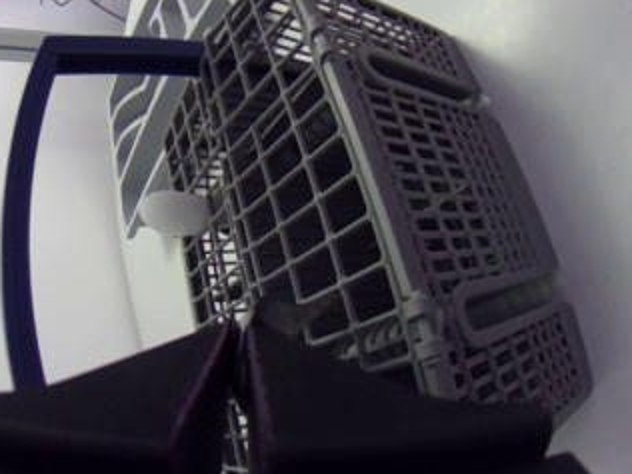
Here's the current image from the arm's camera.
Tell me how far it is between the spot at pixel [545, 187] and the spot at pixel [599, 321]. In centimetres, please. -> Around 6.9 cm.
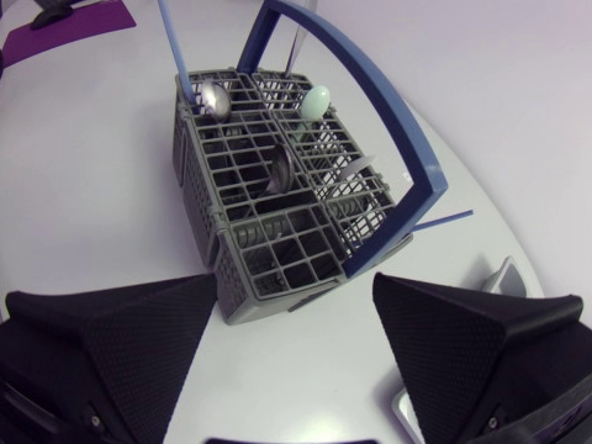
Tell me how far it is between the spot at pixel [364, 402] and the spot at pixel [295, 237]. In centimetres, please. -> Around 21.5 cm.
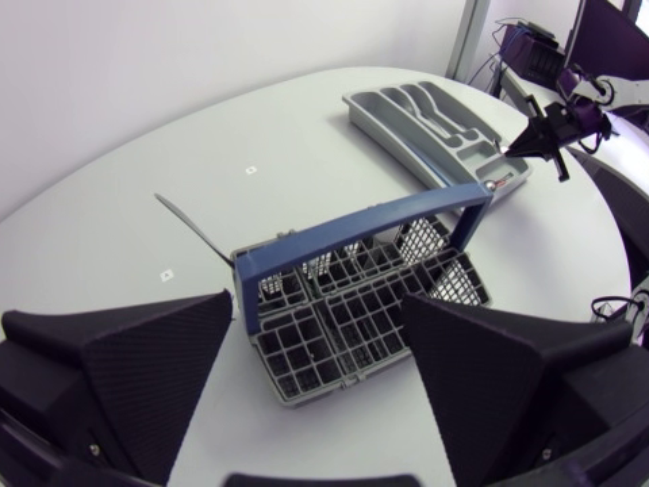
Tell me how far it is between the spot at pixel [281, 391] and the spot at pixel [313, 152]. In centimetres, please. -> Around 44.4 cm.
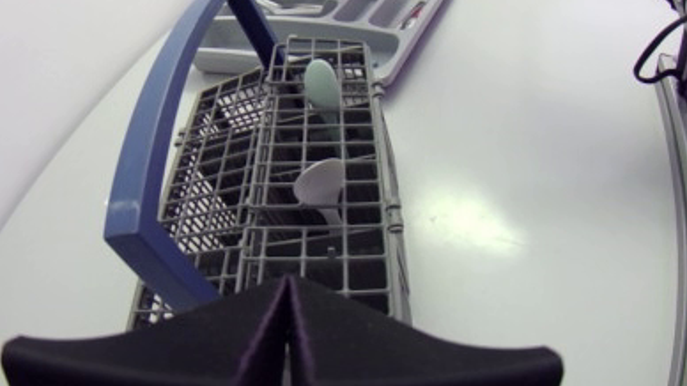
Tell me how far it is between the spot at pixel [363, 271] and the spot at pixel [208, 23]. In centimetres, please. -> Around 14.5 cm.
